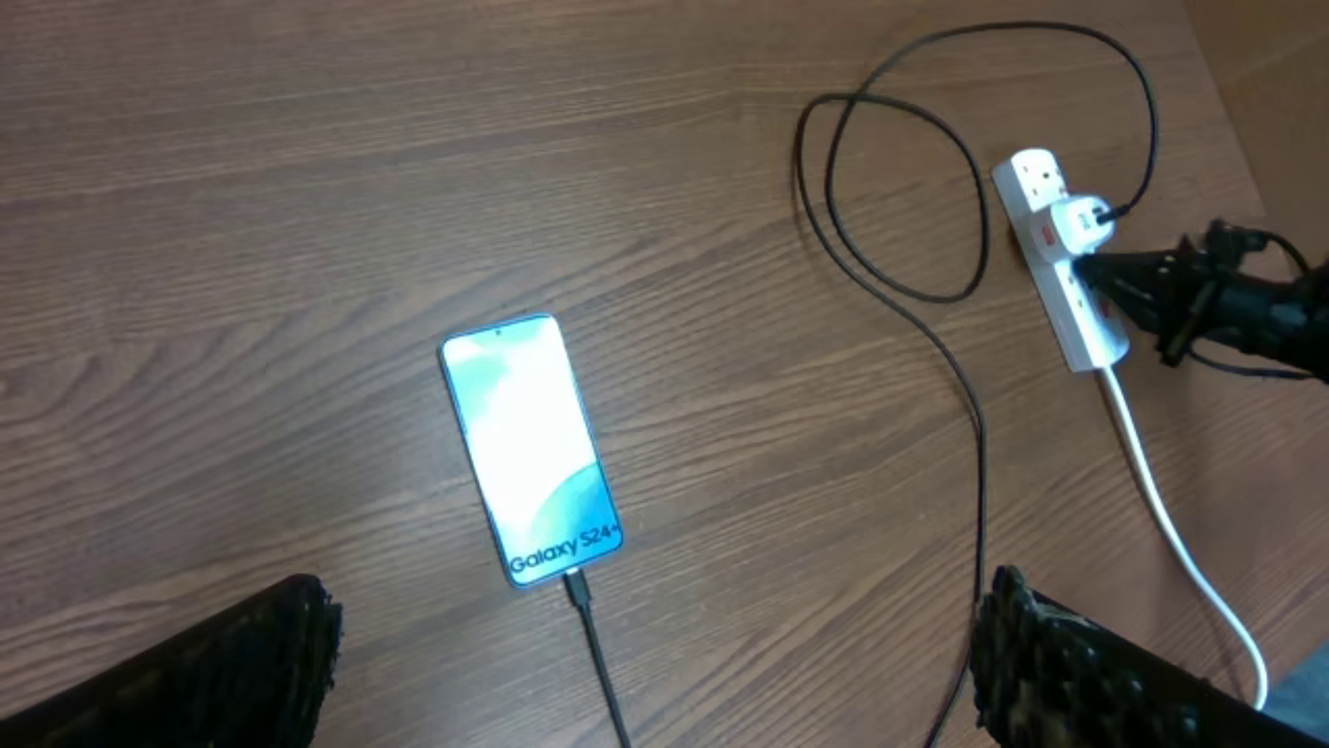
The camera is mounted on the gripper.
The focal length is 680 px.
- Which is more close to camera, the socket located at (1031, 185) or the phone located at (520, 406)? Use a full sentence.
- Of the phone located at (520, 406) and the socket located at (1031, 185), the one nearer the lens is the phone.
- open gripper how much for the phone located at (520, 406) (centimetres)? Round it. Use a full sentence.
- The span of the phone located at (520, 406) from edge to edge is 7 centimetres.
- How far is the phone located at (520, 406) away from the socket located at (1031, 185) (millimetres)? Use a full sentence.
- The direct distance between the phone located at (520, 406) and the socket located at (1031, 185) works out to 494 millimetres.
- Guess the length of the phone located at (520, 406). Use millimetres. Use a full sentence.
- The true length of the phone located at (520, 406), not its pixel size, is 155 millimetres.
